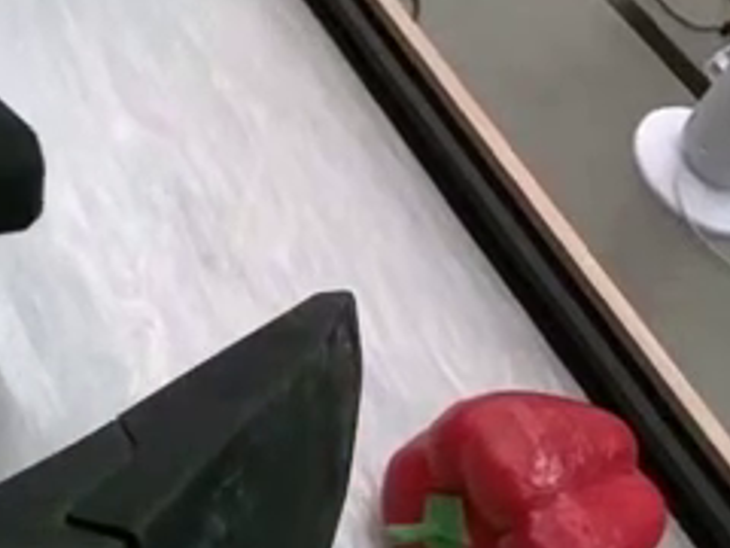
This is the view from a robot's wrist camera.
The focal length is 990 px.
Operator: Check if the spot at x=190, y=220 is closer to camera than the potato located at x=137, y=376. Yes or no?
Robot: I don't see a potato.
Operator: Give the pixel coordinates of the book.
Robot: No book in view, so I can't say.
Operator: Tell me how far into the scene the loose red pepper located at x=518, y=512 sits, measured from the camera.
Robot: Approx. 28.1 cm.
